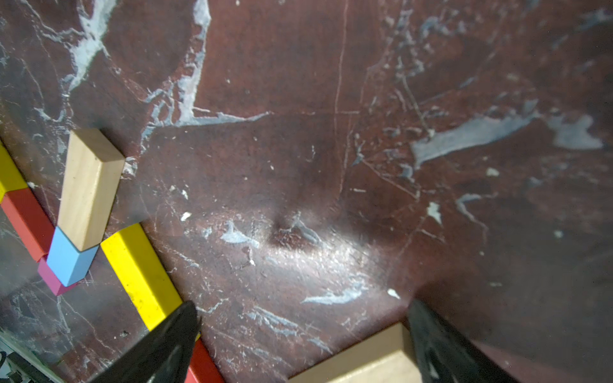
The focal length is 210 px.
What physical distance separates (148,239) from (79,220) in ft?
0.173

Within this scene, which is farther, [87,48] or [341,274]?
[87,48]

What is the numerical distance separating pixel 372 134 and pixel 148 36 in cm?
12.3

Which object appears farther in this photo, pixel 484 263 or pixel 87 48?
pixel 87 48

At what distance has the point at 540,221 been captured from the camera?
73 millimetres

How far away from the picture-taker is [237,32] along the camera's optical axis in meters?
0.094

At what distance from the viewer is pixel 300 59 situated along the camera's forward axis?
0.287 feet

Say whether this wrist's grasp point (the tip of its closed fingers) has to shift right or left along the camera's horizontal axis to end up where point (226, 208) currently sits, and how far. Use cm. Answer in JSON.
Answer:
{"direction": "left", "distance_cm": 4.3}

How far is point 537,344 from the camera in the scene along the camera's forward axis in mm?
82

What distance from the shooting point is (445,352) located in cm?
7.2

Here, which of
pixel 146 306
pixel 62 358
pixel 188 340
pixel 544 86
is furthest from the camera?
pixel 62 358

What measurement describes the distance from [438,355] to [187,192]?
139mm

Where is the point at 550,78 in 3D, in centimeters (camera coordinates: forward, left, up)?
(6.4, -7.4, 3.0)

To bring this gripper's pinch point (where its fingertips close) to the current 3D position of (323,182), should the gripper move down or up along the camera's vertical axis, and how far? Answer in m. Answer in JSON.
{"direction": "up", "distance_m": 0.053}

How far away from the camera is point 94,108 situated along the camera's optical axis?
0.464 ft

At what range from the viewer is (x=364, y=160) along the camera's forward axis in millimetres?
88

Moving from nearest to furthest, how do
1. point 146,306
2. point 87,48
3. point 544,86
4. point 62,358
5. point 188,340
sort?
point 544,86, point 188,340, point 87,48, point 146,306, point 62,358

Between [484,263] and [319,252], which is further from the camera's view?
[319,252]

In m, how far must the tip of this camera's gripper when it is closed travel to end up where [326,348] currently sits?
0.045

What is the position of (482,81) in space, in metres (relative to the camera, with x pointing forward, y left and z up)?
(0.069, -0.058, 0.032)

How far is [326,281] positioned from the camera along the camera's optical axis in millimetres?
110

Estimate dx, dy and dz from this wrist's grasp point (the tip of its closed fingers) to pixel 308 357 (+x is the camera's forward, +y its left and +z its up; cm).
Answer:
(3.3, -0.4, -4.3)

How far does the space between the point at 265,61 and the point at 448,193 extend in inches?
3.49

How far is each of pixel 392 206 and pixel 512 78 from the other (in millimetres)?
53

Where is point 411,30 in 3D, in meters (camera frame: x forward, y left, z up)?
(0.072, -0.037, 0.049)

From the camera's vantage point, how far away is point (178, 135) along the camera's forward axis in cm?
12.1

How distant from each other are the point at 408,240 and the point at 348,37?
0.257 feet
